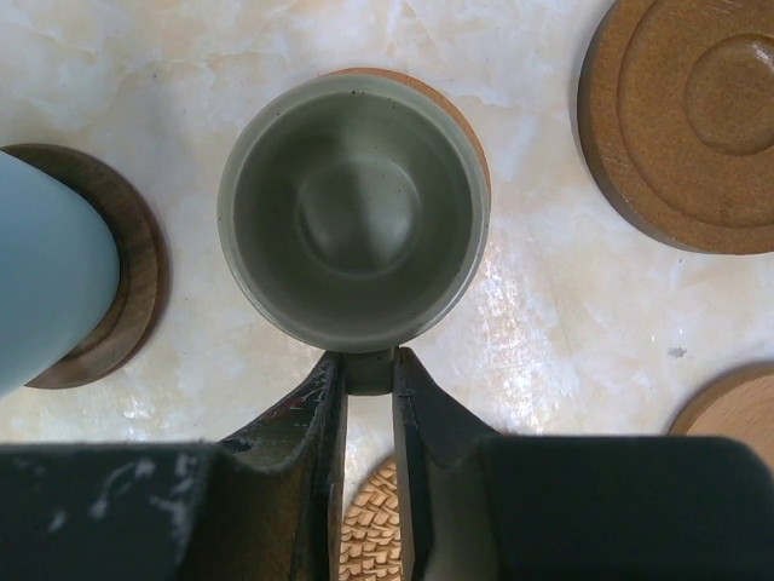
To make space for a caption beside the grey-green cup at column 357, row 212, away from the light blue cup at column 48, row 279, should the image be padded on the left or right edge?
Right.
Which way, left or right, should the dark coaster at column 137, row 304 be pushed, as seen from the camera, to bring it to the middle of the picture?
Right.
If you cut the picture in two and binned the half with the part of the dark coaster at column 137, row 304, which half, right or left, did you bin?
Left.
